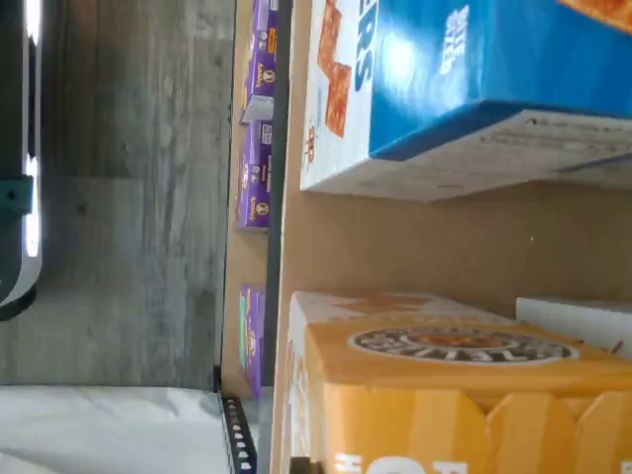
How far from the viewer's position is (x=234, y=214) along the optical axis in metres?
0.970

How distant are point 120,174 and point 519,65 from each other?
978 millimetres

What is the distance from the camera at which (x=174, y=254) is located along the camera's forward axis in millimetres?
1029

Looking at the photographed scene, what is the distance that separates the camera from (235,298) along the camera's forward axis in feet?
3.233

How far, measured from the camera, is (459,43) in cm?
12.8

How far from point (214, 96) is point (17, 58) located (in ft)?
1.356

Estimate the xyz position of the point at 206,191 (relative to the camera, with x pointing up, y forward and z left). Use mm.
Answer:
(99, 1041, 206)

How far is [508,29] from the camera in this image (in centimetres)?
11.4

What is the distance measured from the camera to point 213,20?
1044mm

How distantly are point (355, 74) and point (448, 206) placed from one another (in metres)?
0.145

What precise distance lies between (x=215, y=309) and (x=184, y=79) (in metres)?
0.402

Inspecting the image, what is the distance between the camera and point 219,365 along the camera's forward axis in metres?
1.033

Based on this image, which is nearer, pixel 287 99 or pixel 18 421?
pixel 287 99

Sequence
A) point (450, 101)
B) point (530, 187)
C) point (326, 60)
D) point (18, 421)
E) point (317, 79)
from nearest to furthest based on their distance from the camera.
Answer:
point (450, 101) < point (326, 60) < point (317, 79) < point (530, 187) < point (18, 421)

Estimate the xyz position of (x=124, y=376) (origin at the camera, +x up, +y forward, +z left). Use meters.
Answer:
(-0.218, 1.011, 0.337)

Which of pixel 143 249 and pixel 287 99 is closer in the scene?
pixel 287 99

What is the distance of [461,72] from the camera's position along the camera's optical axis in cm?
12.6

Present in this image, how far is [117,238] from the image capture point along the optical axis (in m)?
1.009

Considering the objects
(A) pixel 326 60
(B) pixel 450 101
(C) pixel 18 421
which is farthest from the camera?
(C) pixel 18 421

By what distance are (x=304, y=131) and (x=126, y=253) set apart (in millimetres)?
771

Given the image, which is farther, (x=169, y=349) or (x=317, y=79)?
(x=169, y=349)

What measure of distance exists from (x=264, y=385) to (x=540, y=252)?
0.606 feet

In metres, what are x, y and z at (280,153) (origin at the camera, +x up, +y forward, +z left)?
(0.057, 0.358, 0.026)
